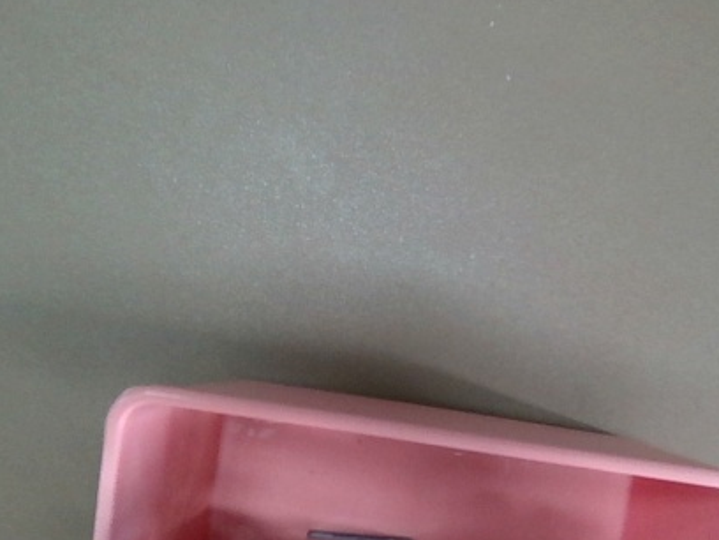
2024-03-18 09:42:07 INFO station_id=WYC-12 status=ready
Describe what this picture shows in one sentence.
A pink plastic container, partly out of frame at the bottom, sits on a plain grey surface, with the edge of a dark object visible inside it.
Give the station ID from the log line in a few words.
WYC-12
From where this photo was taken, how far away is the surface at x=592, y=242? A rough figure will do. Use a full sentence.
Seen from the camera, the surface at x=592, y=242 lies at a depth of 0.20 meters.
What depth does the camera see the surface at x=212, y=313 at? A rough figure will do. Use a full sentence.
Relative to the camera, the surface at x=212, y=313 sits at a depth of 0.21 meters.
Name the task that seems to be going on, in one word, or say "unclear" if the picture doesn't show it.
Unclear
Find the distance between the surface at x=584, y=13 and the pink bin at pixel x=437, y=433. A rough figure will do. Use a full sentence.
Taking depth into account, the surface at x=584, y=13 and the pink bin at pixel x=437, y=433 are 0.14 meters apart.
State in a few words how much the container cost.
Can't tell from the photo.
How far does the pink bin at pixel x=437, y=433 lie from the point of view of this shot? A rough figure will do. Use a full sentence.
The pink bin at pixel x=437, y=433 has a depth from the camera of 0.14 meters.
